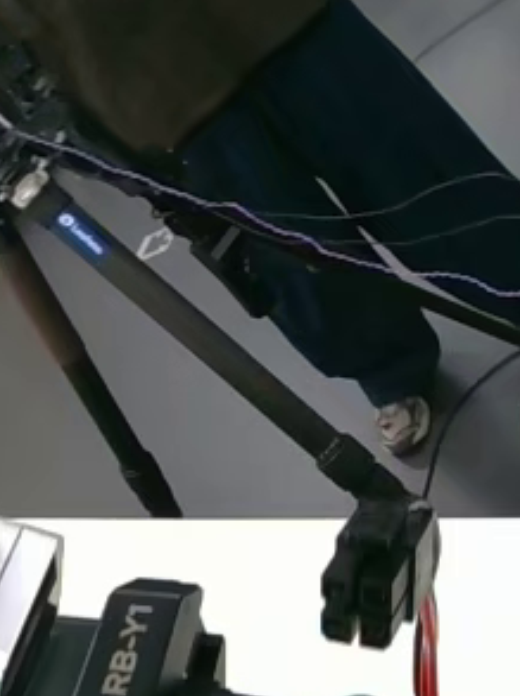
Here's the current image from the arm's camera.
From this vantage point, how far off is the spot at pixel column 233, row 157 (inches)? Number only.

57.2

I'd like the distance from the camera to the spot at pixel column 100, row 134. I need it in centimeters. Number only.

91.9

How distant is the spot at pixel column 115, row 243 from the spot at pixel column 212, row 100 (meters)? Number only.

0.480

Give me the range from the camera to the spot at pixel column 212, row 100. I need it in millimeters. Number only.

1384

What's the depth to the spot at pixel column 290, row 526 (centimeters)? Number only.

76.8

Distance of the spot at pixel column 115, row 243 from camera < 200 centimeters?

Yes.

